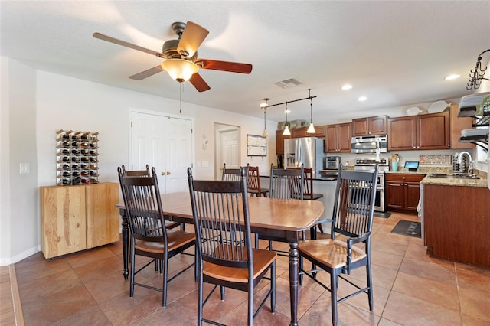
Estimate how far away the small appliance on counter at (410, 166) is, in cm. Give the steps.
Edge pixels: (403, 166), (418, 166)
Actual size ≈ 32.8 cm
Size in the image = 418 − 403 = 15 px
Focal length ≈ 240 px
Depth = focal length × actual size / size in the image = 240 × 32.8 / 15 = 524.8 cm
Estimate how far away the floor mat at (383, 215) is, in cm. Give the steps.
Edge pixels: (373, 214), (391, 214)
Actual size ≈ 35.3 cm
Size in the image = 391 − 373 = 18 px
Depth = focal length × actual size / size in the image = 240 × 35.3 / 18 = 470.7 cm
